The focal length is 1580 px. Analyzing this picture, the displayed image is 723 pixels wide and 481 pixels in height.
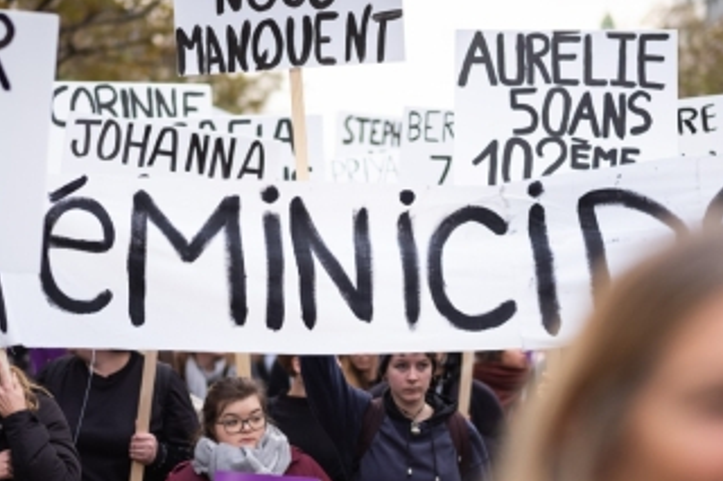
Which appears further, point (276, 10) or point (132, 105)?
point (132, 105)

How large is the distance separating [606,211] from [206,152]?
3.96 m

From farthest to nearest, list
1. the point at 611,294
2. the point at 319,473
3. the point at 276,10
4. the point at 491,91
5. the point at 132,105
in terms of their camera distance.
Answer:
the point at 132,105 → the point at 491,91 → the point at 276,10 → the point at 319,473 → the point at 611,294

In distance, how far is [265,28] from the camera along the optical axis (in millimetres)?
7169

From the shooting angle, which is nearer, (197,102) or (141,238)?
(141,238)

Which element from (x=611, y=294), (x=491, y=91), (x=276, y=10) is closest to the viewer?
(x=611, y=294)

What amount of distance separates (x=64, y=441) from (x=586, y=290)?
6.96 ft

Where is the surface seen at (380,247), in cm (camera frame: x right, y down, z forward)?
(8, 3, 624)

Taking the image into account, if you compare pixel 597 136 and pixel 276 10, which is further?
pixel 597 136

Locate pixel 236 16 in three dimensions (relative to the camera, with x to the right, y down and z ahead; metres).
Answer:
(-0.57, -1.02, 7.20)

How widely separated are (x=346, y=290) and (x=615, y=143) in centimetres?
293

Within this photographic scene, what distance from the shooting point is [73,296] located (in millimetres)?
6067

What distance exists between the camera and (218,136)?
9812mm

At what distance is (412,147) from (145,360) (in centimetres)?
568

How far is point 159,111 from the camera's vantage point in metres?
11.9

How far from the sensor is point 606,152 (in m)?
8.51

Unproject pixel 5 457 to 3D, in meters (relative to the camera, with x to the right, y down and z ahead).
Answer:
(-1.28, 0.78, 5.63)

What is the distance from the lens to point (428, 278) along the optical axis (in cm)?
624

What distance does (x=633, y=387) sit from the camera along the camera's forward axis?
1477 millimetres

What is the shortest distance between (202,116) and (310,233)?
233 inches

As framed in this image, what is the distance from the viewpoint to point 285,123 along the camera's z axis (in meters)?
11.2

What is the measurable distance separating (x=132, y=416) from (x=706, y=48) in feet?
113

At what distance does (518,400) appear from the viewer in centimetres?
994
